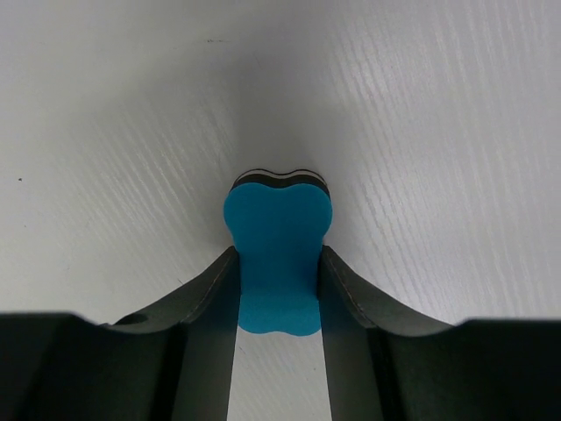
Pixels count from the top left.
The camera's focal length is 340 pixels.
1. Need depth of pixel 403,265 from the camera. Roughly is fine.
16 cm
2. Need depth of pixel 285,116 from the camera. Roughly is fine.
13 cm
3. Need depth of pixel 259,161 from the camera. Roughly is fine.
14 cm
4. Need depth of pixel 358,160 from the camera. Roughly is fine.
14 cm
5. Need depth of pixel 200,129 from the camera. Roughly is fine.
14 cm
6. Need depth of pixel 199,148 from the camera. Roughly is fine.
14 cm
